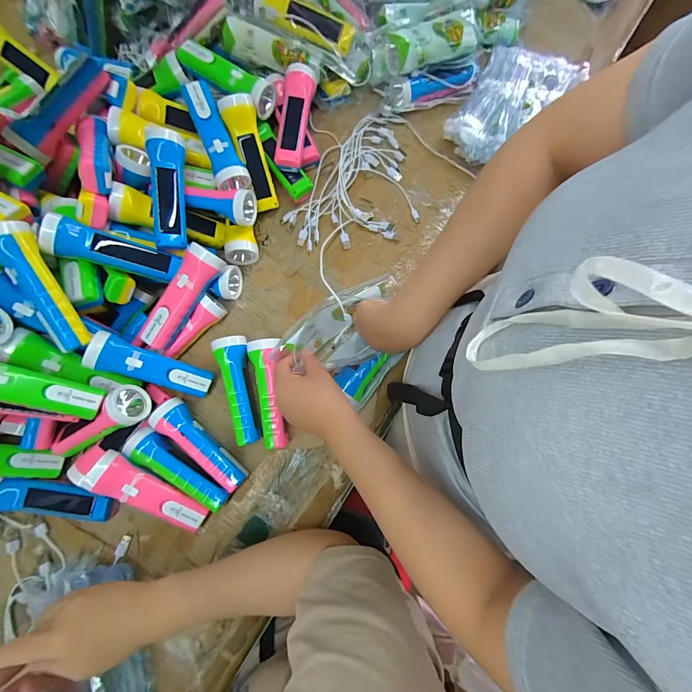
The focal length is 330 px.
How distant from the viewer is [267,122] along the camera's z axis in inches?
22.69

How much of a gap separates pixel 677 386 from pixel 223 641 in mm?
600

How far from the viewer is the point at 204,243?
546mm

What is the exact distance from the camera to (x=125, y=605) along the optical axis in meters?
0.355

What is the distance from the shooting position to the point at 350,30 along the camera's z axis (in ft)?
1.764

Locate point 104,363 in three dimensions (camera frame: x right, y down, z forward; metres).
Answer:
(-0.330, 0.024, 0.452)

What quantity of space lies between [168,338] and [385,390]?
1.081 ft

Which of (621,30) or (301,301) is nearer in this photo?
(301,301)

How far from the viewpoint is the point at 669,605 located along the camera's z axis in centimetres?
10.6

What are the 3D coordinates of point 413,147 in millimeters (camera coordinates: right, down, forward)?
(123, -364, 609)

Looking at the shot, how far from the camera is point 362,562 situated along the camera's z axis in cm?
39.7

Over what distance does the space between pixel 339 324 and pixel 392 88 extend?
0.435 m

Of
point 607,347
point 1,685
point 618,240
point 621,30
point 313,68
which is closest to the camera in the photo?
point 607,347

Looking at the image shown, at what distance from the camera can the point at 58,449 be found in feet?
1.587

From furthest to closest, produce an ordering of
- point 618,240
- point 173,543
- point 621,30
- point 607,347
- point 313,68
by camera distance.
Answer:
point 621,30
point 313,68
point 173,543
point 618,240
point 607,347

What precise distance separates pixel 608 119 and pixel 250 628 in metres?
0.716

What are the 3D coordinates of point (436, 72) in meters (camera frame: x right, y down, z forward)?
(0.162, -0.488, 0.590)

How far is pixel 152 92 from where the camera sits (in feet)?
1.733

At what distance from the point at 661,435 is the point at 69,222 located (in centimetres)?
60.0

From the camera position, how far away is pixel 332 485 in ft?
1.613

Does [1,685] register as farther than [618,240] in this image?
Yes

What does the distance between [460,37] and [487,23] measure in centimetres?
11.0

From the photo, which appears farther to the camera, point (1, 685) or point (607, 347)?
point (1, 685)
